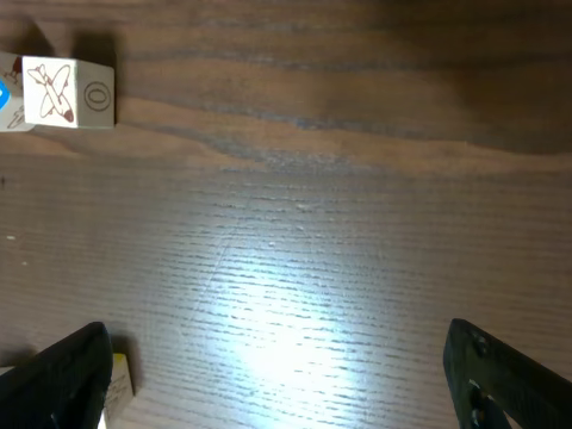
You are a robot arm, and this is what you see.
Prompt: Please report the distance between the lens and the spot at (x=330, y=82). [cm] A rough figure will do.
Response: 18 cm.

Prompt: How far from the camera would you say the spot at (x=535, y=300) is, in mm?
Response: 179 mm.

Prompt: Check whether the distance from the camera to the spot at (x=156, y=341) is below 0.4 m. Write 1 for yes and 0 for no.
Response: 1

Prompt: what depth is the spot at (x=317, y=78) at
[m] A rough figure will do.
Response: 0.18 m.

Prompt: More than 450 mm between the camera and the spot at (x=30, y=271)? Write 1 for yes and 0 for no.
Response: 0

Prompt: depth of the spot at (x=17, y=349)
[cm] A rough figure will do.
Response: 25 cm.

